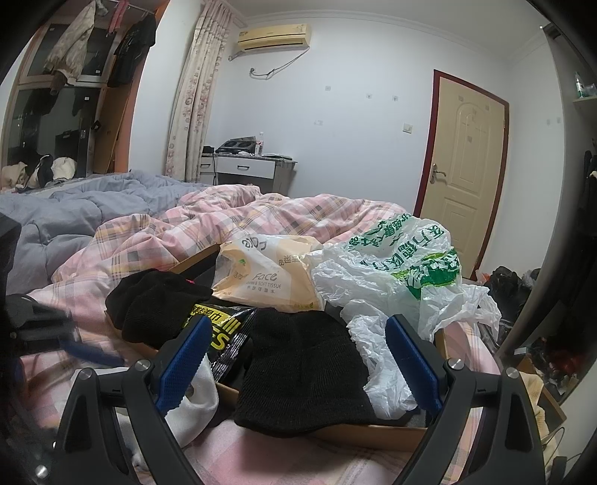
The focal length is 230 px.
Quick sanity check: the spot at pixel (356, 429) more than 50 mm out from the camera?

yep

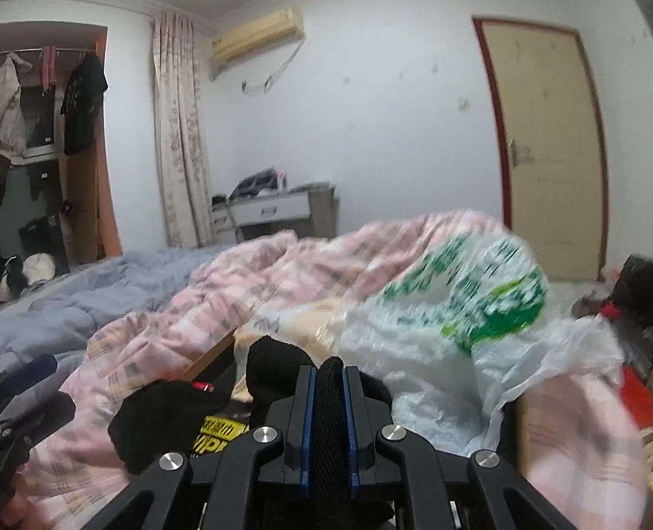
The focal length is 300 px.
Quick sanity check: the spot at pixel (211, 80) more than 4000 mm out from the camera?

nope

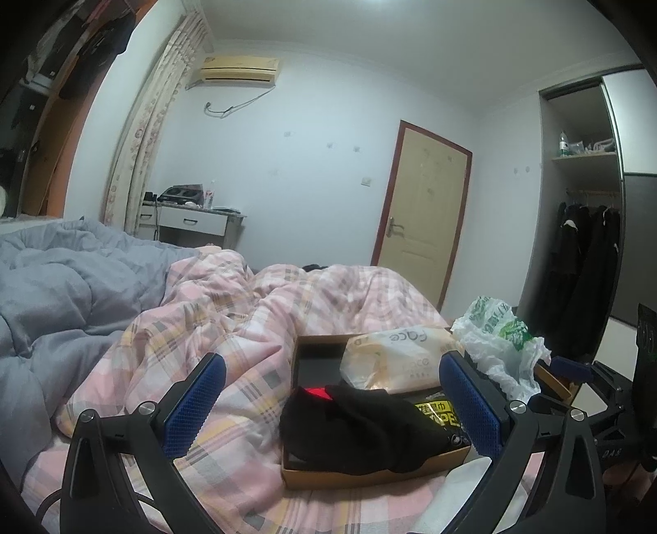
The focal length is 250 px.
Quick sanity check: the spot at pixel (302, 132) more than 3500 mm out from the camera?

nope

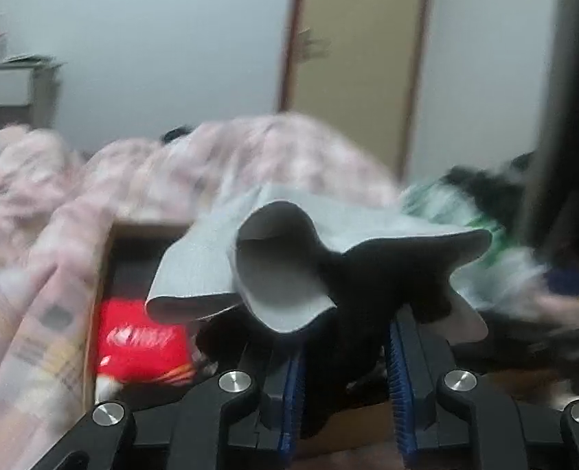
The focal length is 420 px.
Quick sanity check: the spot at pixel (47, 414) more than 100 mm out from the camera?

yep

